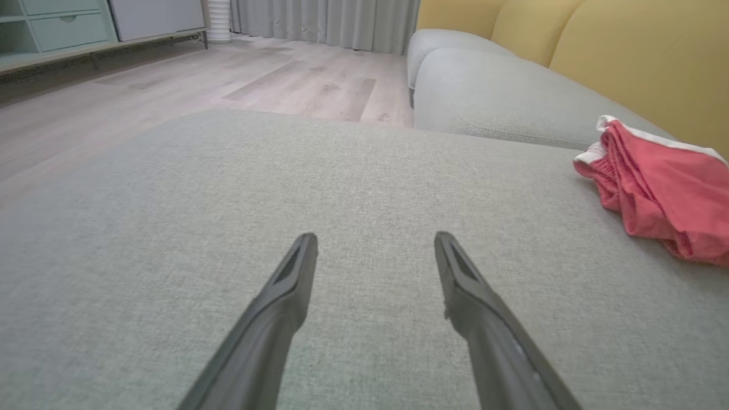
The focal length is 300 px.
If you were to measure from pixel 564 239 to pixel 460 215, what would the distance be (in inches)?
3.11

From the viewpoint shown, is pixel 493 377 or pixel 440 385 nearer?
pixel 493 377

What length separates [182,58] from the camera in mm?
2290

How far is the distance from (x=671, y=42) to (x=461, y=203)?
102.4 cm

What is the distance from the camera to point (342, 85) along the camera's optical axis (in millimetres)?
2043

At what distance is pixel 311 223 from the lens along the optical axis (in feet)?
0.71

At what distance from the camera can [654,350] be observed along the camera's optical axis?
0.15 meters

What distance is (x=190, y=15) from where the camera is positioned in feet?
7.61

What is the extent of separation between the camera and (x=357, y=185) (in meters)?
0.26

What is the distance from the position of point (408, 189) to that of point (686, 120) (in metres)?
0.88

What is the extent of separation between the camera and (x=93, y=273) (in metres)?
0.17

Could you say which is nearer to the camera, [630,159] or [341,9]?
[630,159]

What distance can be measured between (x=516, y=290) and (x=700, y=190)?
0.592ft

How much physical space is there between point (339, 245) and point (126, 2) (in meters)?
2.39

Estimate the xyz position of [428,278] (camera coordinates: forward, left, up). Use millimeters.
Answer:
(182, -40, -45)

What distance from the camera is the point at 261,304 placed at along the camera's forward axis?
0.241 ft

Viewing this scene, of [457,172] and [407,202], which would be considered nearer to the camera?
[407,202]

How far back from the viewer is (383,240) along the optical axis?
0.676 ft

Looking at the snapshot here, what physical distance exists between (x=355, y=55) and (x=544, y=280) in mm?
3285

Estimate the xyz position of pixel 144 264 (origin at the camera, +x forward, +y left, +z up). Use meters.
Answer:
(0.179, 0.132, -0.036)

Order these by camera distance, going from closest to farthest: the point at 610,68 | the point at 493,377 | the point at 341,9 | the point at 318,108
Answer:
the point at 493,377, the point at 610,68, the point at 318,108, the point at 341,9

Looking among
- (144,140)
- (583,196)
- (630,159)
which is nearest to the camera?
(630,159)

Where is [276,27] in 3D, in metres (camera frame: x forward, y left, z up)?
(3.444, 0.983, 1.990)
